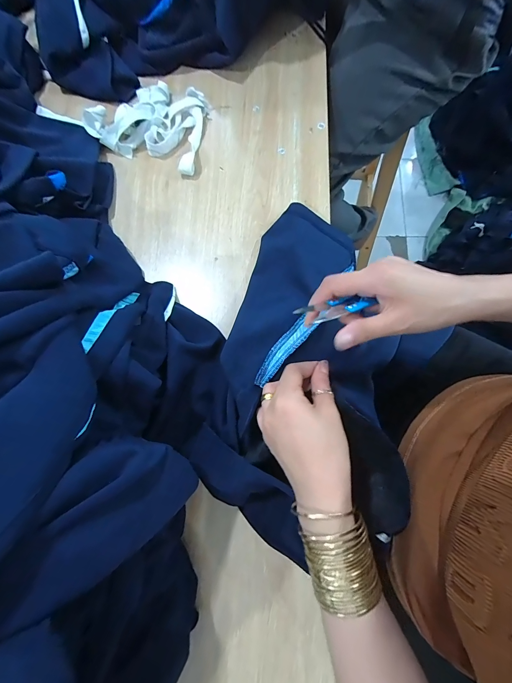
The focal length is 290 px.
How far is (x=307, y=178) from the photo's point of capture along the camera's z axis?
432 mm

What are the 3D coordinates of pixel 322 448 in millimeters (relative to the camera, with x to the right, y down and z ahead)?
(52, 84, 231)

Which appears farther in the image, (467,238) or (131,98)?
(467,238)

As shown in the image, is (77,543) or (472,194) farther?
(472,194)

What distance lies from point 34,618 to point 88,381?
14.9 cm

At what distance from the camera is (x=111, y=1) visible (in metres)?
0.463

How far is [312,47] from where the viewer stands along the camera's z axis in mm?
491

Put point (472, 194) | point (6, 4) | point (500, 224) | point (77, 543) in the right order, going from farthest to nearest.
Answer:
point (472, 194) → point (500, 224) → point (6, 4) → point (77, 543)

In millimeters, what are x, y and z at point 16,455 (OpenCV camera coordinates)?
(-160, 76, 196)

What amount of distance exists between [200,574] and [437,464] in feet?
0.931

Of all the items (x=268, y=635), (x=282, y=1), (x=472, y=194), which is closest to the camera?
(x=268, y=635)

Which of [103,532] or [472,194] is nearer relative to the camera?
[103,532]

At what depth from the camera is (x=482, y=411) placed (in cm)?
30.7

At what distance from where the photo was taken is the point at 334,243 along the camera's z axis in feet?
1.307

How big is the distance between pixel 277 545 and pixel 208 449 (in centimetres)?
11.9

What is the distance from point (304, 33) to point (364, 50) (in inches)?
4.17

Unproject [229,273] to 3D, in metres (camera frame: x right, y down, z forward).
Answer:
(-0.036, -0.094, 0.406)

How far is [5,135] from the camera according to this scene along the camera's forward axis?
1.352 ft

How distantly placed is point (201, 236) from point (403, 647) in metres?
0.469

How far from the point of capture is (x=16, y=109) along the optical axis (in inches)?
16.83

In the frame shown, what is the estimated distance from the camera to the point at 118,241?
1.332 ft

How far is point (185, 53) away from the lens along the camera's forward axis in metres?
0.474

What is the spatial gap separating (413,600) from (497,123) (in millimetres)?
1524
